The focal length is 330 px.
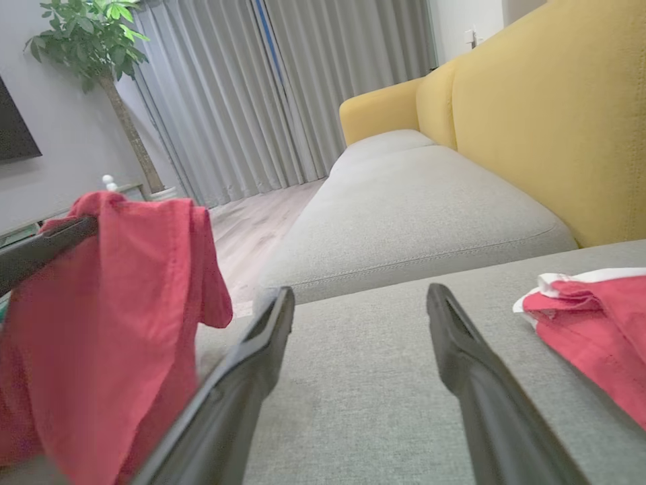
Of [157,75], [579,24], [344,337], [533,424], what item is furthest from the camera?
[157,75]

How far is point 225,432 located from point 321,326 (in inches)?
10.59

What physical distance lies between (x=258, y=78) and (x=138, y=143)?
1.291 m

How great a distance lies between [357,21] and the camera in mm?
3173

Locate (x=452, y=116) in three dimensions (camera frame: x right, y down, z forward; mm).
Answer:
(564, -547, 1434)

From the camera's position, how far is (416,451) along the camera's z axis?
0.170 m

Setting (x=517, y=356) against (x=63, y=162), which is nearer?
(x=517, y=356)

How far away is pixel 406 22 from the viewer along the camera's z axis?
3112 millimetres

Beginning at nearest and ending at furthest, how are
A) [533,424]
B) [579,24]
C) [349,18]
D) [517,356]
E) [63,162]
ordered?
[533,424] < [517,356] < [579,24] < [63,162] < [349,18]

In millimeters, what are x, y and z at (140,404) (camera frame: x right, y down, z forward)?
(-110, 98, 201)

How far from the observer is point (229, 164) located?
3826mm

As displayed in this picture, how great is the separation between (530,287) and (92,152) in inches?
133.70

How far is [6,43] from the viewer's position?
2412mm

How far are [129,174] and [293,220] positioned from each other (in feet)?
5.993

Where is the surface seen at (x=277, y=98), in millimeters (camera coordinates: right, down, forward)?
(-449, -1451, 3514)

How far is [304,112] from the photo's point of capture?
3.526m

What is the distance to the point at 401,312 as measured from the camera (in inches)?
12.13

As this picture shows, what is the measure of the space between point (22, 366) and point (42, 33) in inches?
133.84

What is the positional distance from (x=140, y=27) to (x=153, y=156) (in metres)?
1.206

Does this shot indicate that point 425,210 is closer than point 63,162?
Yes

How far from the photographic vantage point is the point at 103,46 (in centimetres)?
278.1

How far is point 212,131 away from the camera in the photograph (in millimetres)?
3729

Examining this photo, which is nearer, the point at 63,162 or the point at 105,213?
the point at 105,213
